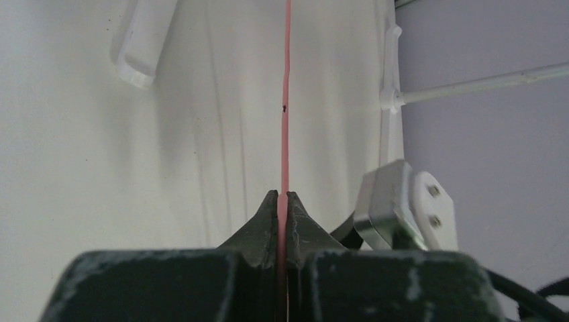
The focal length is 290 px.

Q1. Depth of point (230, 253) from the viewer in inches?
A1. It's about 1.4 in away.

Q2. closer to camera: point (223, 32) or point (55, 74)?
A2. It's point (55, 74).

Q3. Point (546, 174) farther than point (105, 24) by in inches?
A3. Point (546, 174) is farther by 12.9 in.

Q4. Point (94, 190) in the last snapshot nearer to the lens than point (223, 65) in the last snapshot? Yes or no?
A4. Yes.

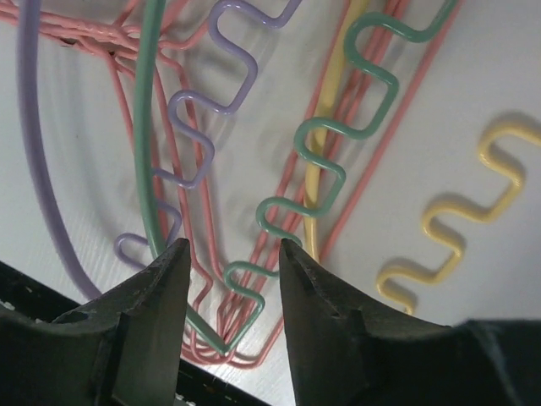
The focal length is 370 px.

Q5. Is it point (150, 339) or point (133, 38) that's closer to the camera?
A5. Point (150, 339) is nearer.

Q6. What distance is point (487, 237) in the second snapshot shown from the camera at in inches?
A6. It's 8.4 in away.

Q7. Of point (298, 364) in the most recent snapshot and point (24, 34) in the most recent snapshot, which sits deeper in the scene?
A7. Point (24, 34) in the most recent snapshot, it's more distant.

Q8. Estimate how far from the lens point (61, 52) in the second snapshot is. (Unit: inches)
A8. Maybe 7.8 in.

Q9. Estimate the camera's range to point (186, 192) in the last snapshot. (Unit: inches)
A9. That's 8.9 in.

